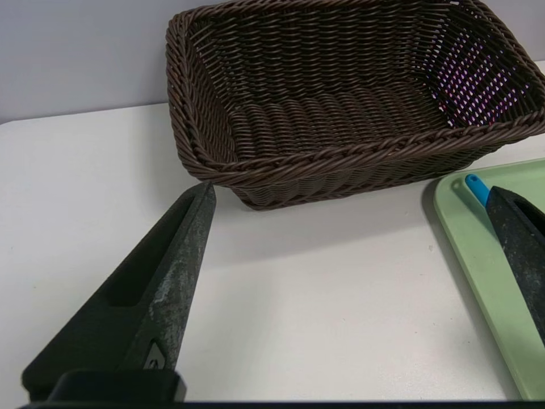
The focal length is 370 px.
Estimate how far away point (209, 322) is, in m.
0.28
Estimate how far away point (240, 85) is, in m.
0.38
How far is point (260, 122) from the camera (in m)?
0.39
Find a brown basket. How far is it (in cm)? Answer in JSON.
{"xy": [356, 96], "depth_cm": 41.2}
